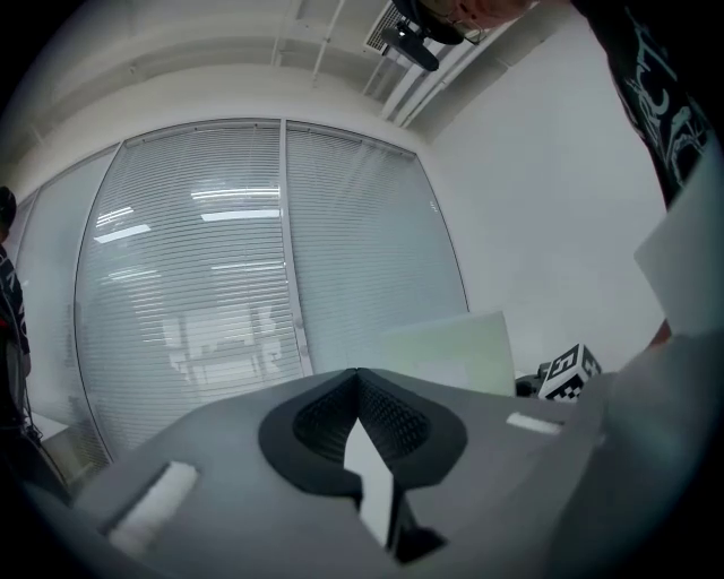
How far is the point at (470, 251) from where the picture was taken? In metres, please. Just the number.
1.160
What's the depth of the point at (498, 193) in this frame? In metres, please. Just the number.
0.960
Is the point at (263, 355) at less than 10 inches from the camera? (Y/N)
N
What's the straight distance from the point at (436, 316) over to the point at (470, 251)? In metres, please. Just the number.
0.634
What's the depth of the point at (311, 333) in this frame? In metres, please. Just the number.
0.620
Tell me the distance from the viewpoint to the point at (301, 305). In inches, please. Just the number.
24.6
